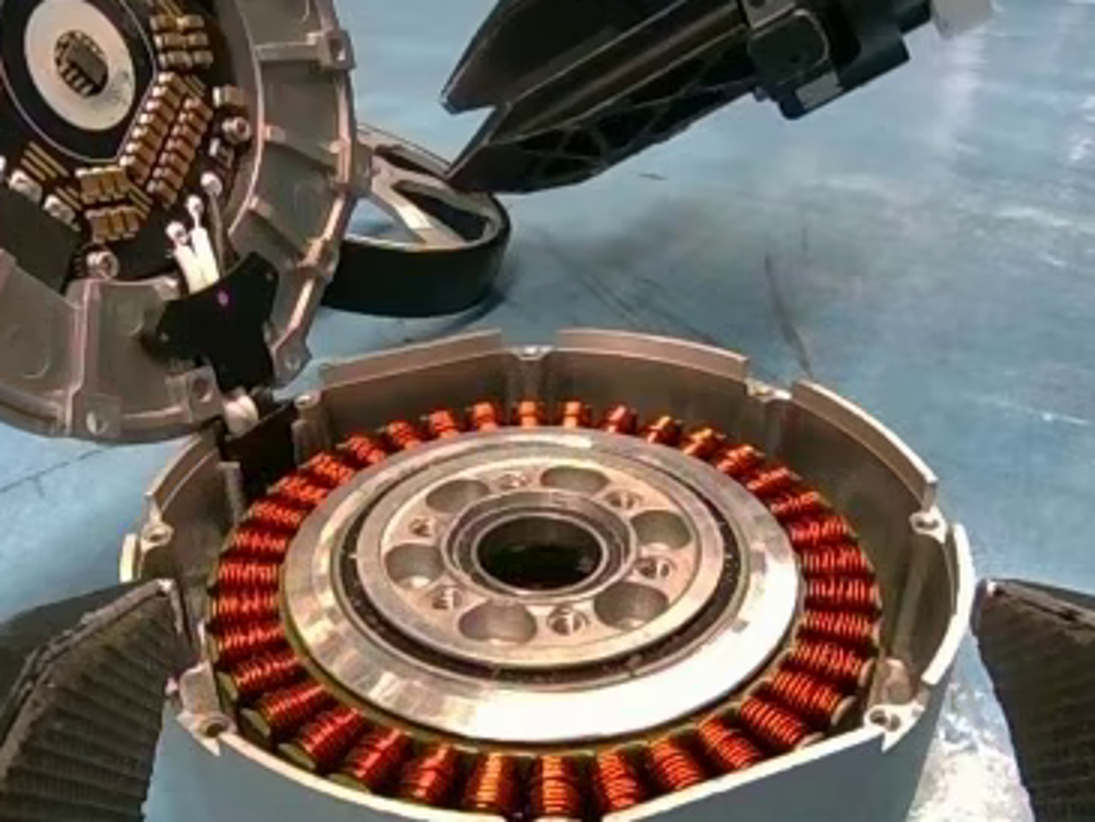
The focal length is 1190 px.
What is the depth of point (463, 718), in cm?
11.9
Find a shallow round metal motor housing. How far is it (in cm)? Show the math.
Location: (586, 622)
Edges: (189, 734), (970, 571)
Size in the image = √((970 − 189)² + (734 − 571)²) = 798 px
True size ≈ 8.3 cm
Depth = focal length × true size ÷ size in the image = 1190 × 8.3 ÷ 798 = 12.4 cm
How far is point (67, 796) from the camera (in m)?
0.078
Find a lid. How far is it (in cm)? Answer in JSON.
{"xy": [19, 52], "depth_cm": 13.6}
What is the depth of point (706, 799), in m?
0.101
